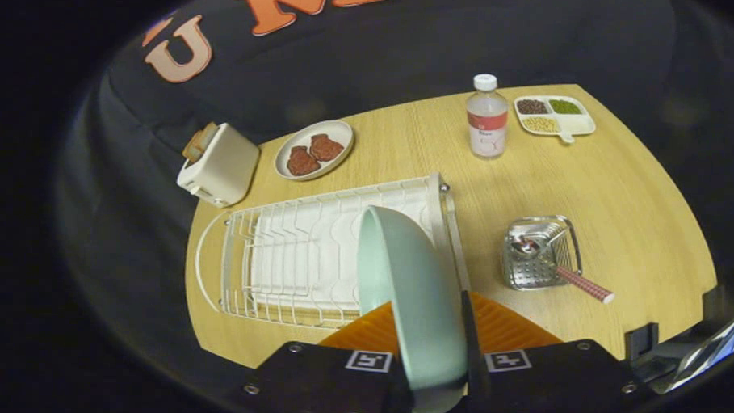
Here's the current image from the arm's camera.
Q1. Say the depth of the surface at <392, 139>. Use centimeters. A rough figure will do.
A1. 52 cm

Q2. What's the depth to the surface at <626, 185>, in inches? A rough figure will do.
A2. 11 in

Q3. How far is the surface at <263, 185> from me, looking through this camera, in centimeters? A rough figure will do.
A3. 60 cm

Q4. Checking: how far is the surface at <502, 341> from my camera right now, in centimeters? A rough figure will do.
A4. 8 cm

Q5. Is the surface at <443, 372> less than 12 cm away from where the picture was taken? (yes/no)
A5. yes

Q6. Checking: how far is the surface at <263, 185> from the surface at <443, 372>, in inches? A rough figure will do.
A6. 24 in

